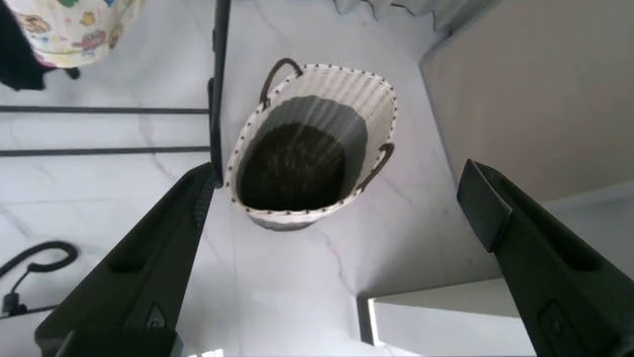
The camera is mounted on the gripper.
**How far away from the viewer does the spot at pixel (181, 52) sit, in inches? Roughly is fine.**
Around 48 in.

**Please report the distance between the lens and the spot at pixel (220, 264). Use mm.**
Around 1059 mm.

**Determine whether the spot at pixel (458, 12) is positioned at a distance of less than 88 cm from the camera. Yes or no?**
No.

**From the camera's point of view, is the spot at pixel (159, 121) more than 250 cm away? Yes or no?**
No.

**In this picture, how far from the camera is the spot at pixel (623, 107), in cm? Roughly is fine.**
Around 92 cm.

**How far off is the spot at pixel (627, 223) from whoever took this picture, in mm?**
Around 975 mm.

